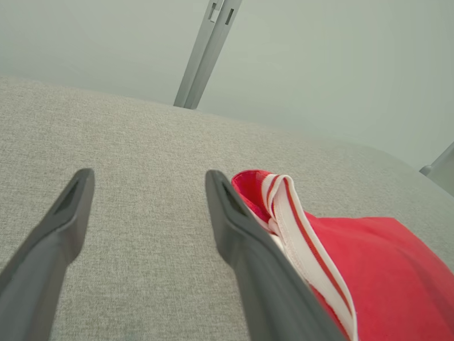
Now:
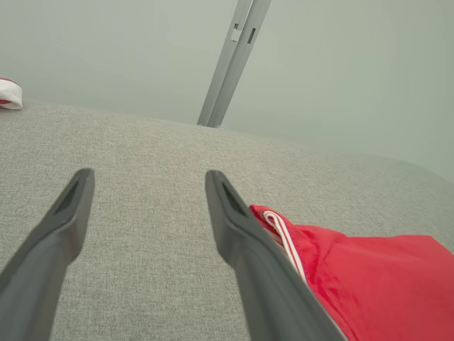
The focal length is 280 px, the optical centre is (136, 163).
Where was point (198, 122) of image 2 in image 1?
[175, 102]
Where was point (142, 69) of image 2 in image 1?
[117, 47]
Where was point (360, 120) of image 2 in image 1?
[331, 107]
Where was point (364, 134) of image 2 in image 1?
[334, 121]
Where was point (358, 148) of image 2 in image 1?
[327, 134]
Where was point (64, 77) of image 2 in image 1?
[34, 52]
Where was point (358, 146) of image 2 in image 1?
[328, 132]
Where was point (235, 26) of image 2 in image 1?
[213, 5]
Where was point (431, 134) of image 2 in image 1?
[396, 122]
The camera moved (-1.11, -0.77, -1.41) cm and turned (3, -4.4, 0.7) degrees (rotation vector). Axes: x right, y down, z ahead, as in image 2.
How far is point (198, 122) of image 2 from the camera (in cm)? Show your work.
In image 1: (175, 102)
Lens distortion: small
With the camera's turn undone = (175, 102) rotated by (-3, 4.4, -0.7) degrees = (196, 116)
Disparity in y = 116 - 122 = -6 px, too small to triangulate
Depth by eye: about 77.3 cm
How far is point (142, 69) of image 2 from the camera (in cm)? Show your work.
In image 1: (117, 47)
Lens distortion: small
With the camera's turn undone = (117, 47) rotated by (-3, 4.4, -0.7) degrees = (137, 64)
Disparity in x = 137 - 142 = -5 px, too small to triangulate
Depth by eye: about 68.3 cm
